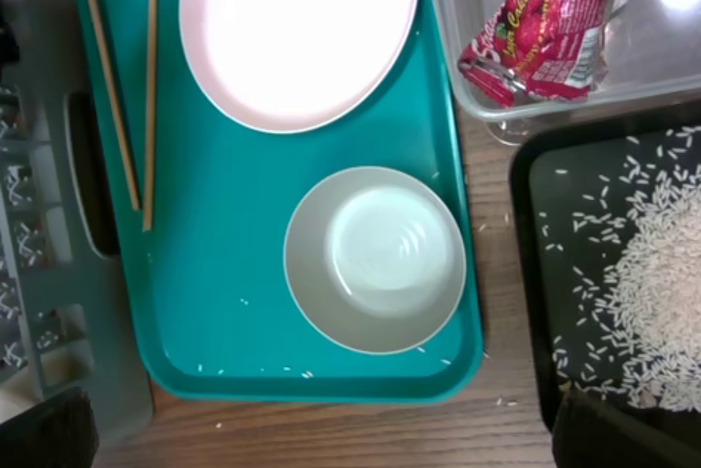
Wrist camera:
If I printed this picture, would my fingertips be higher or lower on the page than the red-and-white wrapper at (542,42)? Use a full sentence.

The fingertips are lower in the picture.

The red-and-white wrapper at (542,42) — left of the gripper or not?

no

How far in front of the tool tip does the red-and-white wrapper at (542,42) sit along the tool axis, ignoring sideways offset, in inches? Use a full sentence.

The approach depth from the fingertips to the red-and-white wrapper at (542,42) is about 7 in.

